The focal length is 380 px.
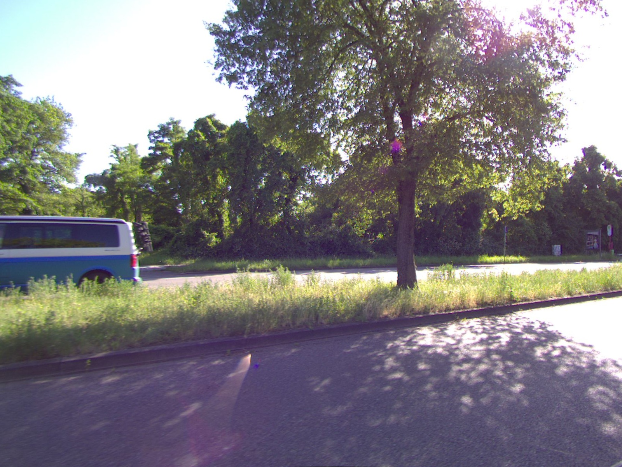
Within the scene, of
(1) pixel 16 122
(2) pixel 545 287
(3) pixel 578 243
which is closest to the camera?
(2) pixel 545 287

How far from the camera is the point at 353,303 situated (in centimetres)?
683

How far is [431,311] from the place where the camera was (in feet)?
22.9

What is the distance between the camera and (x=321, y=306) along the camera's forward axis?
6.27m

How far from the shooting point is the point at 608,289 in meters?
10.1

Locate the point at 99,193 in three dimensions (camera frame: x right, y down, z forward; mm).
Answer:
(-29035, -5236, 54873)

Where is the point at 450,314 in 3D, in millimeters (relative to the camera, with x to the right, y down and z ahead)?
(2580, 1440, 6890)

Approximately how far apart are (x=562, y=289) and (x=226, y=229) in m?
24.3

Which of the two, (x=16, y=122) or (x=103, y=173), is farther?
(x=103, y=173)

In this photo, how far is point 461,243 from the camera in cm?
3988

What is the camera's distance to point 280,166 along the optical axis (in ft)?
91.8

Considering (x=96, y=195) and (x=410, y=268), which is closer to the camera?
(x=410, y=268)

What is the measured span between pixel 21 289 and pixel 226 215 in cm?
2263

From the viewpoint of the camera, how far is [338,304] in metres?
6.81

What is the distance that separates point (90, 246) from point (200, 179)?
61.9 feet

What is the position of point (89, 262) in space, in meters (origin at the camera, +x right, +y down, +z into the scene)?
(-5.27, 0.66, 9.53)

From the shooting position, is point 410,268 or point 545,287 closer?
point 410,268

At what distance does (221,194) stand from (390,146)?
20549mm

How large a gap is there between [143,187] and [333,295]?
111 ft

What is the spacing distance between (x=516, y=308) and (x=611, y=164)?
55277 mm

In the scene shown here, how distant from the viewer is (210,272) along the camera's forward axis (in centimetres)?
2014

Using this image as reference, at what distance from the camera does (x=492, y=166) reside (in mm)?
7431

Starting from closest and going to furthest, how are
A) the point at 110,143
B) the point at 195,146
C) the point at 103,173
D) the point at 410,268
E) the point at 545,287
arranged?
the point at 410,268
the point at 545,287
the point at 195,146
the point at 103,173
the point at 110,143
